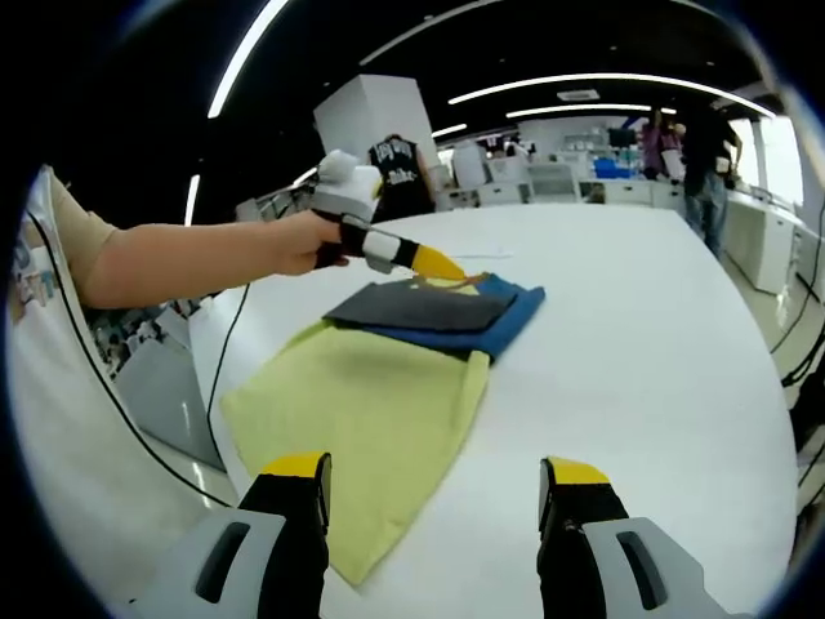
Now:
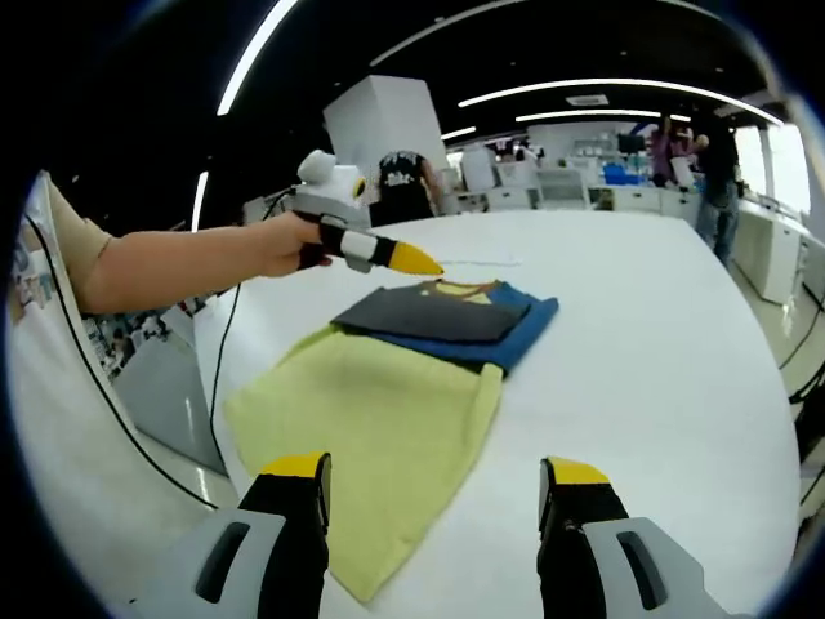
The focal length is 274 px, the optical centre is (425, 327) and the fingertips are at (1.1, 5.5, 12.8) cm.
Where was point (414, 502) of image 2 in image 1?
[405, 486]
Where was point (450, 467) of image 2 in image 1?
[439, 451]
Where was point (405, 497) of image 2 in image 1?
[396, 481]
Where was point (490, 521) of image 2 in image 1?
[479, 504]
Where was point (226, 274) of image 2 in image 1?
[235, 271]
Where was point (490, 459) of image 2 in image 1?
[478, 442]
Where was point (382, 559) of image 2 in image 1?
[373, 541]
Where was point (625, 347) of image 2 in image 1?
[612, 333]
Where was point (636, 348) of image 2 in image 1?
[622, 334]
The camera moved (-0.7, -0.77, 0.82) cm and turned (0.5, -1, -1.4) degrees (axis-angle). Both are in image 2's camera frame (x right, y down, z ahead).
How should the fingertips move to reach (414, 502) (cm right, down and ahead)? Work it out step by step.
Same point in image 1: (405, 486)
Lens distortion: too large to triangulate
Depth by eye ≈ 16.6 cm
Right of the camera ≈ -0.8 cm
Down from the camera ≈ 12.4 cm
Offset = (right, down, depth) − fingertips = (-0.8, 12.4, 16.6) − (1.1, 5.5, 12.8) = (-1.9, 6.9, 3.8) cm
Between the fingers? no
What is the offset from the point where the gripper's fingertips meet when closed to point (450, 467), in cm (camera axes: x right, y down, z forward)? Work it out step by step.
Same point in image 1: (439, 451)
Lens distortion: too large to triangulate
Depth by eye ≈ 18.4 cm
Right of the camera ≈ 1.8 cm
Down from the camera ≈ 10.4 cm
Offset = (right, down, depth) − fingertips = (1.8, 10.4, 18.4) − (1.1, 5.5, 12.8) = (0.7, 4.9, 5.6) cm
Between the fingers? no
